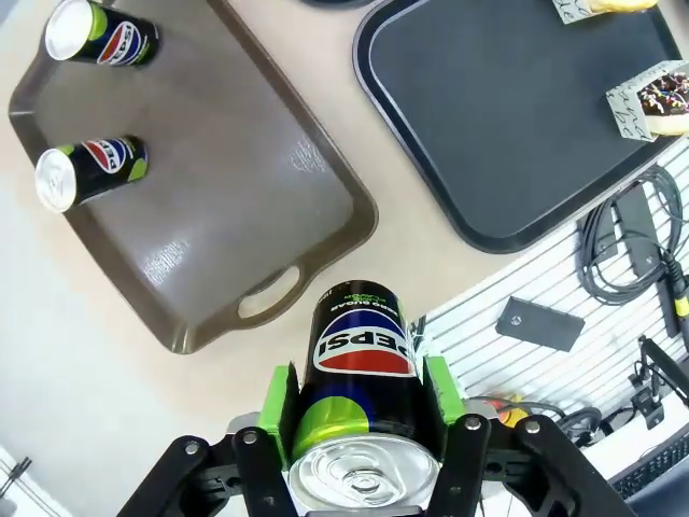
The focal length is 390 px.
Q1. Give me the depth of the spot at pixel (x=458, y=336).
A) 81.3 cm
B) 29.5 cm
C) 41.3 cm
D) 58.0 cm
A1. D)

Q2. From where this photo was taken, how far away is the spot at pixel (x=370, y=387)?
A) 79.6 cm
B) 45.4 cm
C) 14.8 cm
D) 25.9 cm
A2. C)

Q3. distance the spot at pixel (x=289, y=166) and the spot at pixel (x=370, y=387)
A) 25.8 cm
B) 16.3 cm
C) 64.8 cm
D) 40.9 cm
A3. A)

